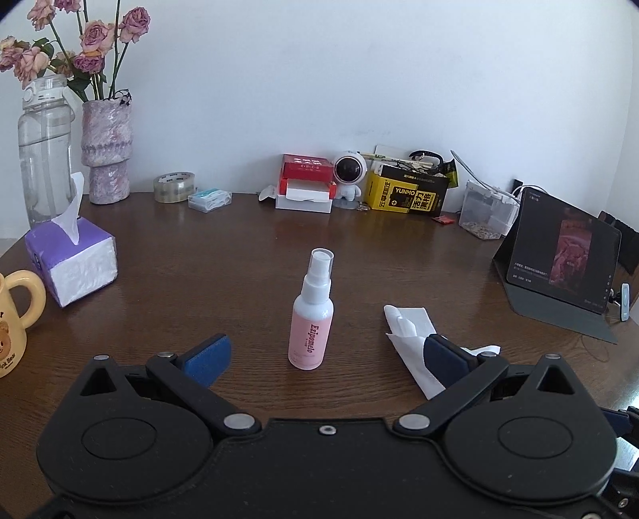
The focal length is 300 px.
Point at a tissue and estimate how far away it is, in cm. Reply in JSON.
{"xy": [72, 253], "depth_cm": 24.1}
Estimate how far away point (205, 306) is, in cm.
31.6
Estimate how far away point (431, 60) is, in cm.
57.8
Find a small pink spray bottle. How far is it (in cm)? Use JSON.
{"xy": [311, 319], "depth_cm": 23.2}
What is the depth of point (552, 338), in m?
0.35
